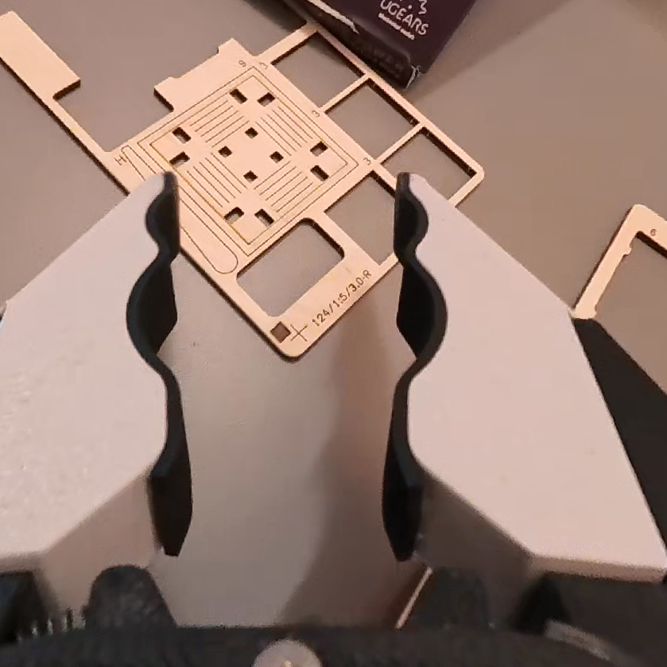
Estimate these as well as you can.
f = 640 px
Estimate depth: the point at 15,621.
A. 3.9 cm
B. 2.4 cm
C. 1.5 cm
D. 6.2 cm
D. 6.2 cm
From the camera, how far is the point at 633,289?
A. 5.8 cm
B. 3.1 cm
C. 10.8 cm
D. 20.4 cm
D. 20.4 cm
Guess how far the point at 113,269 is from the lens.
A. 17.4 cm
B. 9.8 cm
B. 9.8 cm
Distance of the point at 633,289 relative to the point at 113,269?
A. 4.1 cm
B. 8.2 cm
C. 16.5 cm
C. 16.5 cm
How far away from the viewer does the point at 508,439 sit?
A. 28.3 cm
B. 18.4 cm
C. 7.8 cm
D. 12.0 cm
C. 7.8 cm
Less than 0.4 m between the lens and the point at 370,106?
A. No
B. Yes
B. Yes
